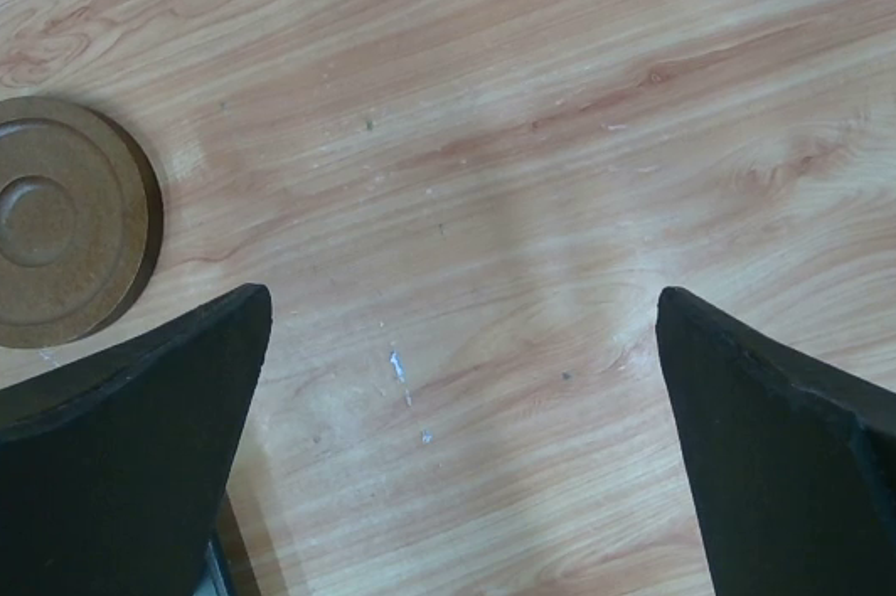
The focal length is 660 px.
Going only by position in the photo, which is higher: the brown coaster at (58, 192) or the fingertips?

In the photo, the brown coaster at (58, 192) appears higher than the fingertips.

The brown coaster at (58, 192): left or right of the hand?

Left, that's it.

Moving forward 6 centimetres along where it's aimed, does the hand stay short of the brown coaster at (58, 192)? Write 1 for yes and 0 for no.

1

